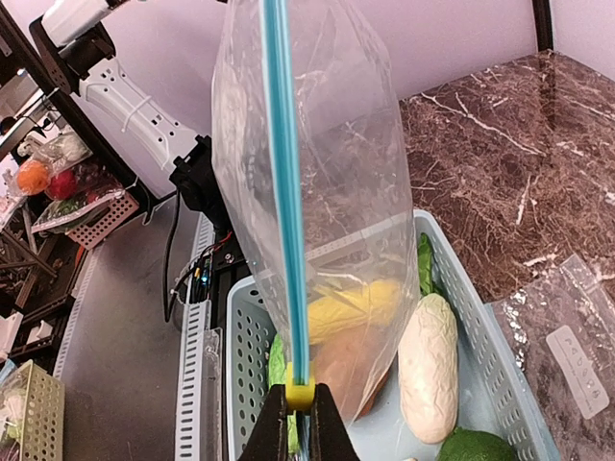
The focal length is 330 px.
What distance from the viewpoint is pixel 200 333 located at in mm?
409

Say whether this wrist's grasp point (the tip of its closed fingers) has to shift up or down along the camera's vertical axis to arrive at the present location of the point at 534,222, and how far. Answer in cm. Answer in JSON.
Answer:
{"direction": "up", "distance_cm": 6.2}

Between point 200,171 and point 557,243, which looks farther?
point 200,171

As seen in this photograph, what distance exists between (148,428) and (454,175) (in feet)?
1.704

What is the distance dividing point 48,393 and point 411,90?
0.884m

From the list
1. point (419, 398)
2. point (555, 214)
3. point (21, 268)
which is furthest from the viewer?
point (21, 268)

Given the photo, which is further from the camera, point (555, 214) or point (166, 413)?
point (166, 413)

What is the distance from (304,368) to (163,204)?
2.323ft

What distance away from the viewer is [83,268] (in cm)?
71.7

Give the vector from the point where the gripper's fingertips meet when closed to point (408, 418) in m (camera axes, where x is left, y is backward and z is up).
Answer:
(-0.084, -0.121, -0.091)

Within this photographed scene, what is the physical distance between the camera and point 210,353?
37.9cm

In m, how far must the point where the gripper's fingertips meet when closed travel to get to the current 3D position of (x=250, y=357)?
0.216

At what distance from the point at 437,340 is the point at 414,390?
43 mm

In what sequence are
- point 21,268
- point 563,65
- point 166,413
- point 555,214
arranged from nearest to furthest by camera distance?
point 555,214
point 166,413
point 563,65
point 21,268

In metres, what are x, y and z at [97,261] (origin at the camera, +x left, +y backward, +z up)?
(0.487, -0.696, -0.073)

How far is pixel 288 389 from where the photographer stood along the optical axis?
0.084 meters

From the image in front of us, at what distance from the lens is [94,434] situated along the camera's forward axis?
0.360 metres

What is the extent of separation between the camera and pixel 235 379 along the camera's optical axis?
0.257 m

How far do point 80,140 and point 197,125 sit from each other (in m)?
0.272

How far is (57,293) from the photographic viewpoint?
8.183 feet

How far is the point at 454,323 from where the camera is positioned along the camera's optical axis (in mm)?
248

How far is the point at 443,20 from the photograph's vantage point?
508 mm

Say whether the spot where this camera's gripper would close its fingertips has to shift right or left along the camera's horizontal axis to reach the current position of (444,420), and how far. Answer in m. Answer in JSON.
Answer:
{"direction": "right", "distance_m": 0.106}

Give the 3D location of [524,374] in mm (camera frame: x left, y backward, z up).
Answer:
(-195, -220, -123)

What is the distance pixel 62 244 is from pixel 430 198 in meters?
4.033

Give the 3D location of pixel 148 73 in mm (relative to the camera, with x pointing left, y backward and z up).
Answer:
(285, -533, 300)

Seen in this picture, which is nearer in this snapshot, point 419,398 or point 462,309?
point 419,398
